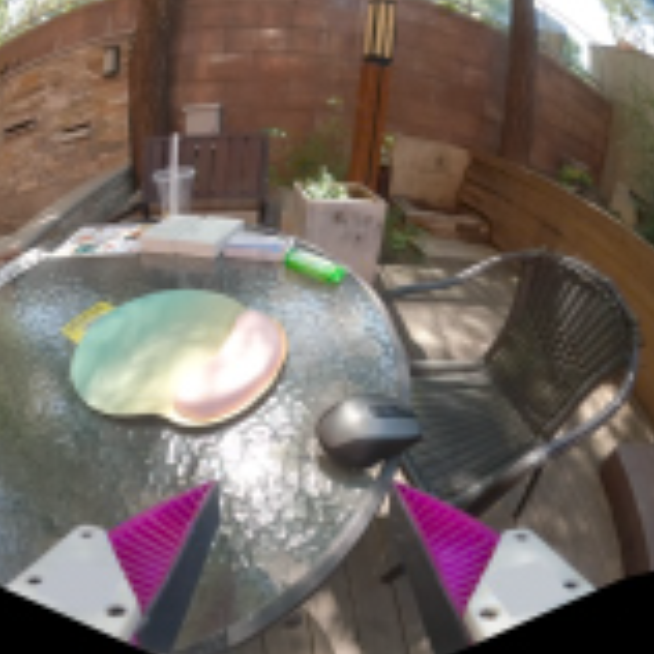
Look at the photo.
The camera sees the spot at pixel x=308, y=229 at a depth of 5.8 ft.
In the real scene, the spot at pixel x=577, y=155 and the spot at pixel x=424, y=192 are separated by 7.6 ft, point to point.
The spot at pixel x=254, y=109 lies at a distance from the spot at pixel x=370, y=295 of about 10.5 ft.
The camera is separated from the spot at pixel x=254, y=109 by 9.5 ft.
